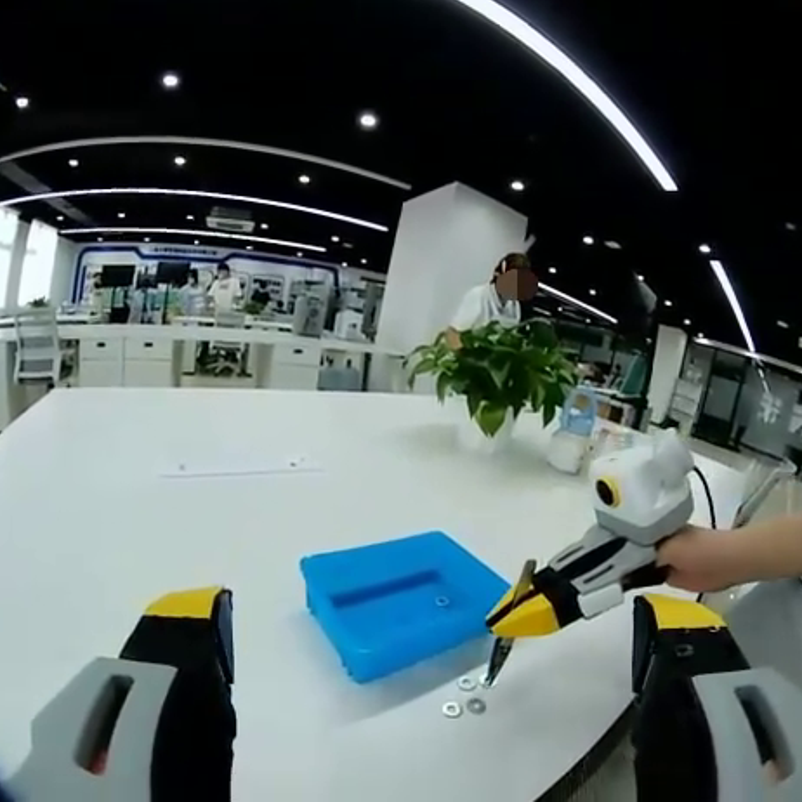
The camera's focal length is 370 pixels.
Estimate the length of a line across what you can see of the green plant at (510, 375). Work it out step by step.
Physical size ≈ 33.0 cm
Edges: (436, 391), (572, 363)
Apparent size = √((572 - 436)² + (391 - 363)²) = 139 px
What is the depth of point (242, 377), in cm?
403.9
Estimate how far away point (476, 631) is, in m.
0.304
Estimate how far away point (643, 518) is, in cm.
22.6
